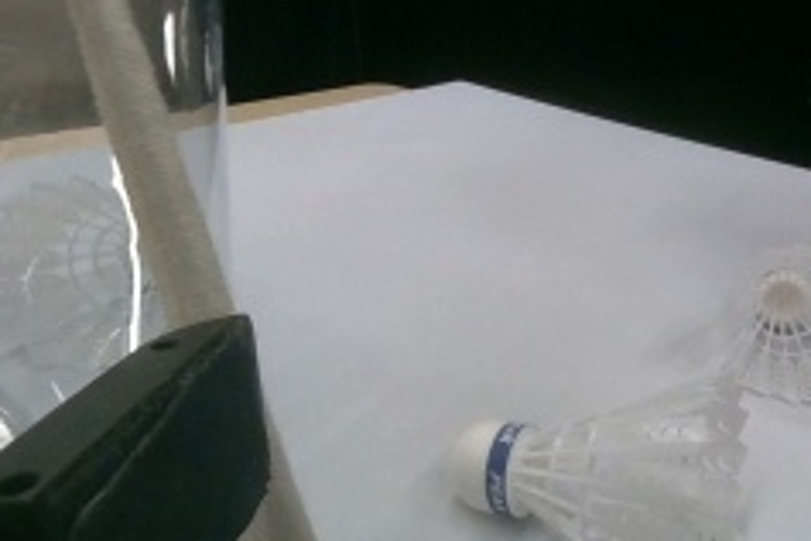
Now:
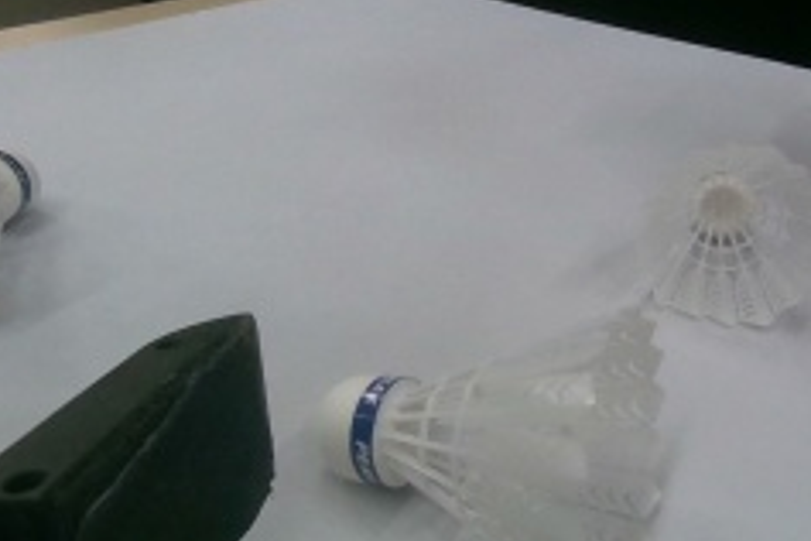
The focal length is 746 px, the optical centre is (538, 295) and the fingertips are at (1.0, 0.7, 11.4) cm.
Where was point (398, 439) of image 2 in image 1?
[529, 474]
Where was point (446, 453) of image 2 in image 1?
[570, 487]
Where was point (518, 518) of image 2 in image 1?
[633, 540]
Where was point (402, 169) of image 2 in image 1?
[495, 254]
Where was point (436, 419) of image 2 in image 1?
[562, 458]
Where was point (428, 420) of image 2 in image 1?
[555, 459]
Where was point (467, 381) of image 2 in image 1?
[588, 427]
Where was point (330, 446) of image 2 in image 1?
[466, 478]
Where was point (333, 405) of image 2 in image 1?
[469, 445]
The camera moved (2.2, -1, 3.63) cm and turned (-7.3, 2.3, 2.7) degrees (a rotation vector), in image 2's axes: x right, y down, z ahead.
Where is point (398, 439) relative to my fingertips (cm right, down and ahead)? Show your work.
Same point in image 1: (529, 474)
Lens distortion: small
With the camera's turn undone = (529, 474) rotated by (7.3, -2.3, -2.7) degrees = (506, 377)
Disparity in x = 506 - 398 = 108 px
Pixels from centre = 506 - 538 = -32 px
Depth = (focal length * move right - pixels from centre * move ahead) / disparity = (746 * 2.2 - (-32) * 3.63) / 108 = (1641.2 - (-116.16)) / 108 = 1757.36 / 108 = 16.3 cm
Right of the camera = (x - centre x) * depth / focal length = (398 - 538) * 16.3 / 746 = -3.1 cm
Down from the camera = (y - centre y) * depth / focal length = (439 - 295) * 16.3 / 746 = 3.1 cm
Offset = (right, down, depth) - fingertips = (-3.1, 3.1, 16.3) - (1.0, 0.7, 11.4) = (-4.1, 2.4, 4.9) cm
Between the fingers? no
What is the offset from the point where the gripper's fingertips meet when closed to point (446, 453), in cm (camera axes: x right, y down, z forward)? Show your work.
Same point in image 1: (570, 487)
Lens distortion: small
With the camera's turn undone = (570, 487) rotated by (7.3, -2.3, -2.7) degrees = (546, 387)
Disparity in x = 546 - 446 = 100 px
Pixels from centre = 546 - 538 = 8 px
Depth = (focal length * move right - pixels from centre * move ahead) / disparity = (746 * 2.2 - 8 * 3.63) / 100 = (1641.2 - 29.04) / 100 = 1612.16 / 100 = 16.1 cm
Right of the camera = (x - centre x) * depth / focal length = (446 - 538) * 16.1 / 746 = -2.0 cm
Down from the camera = (y - centre y) * depth / focal length = (453 - 295) * 16.1 / 746 = 3.4 cm
Offset = (right, down, depth) - fingertips = (-2.0, 3.4, 16.1) - (1.0, 0.7, 11.4) = (-3.0, 2.7, 4.7) cm
Between the fingers? no
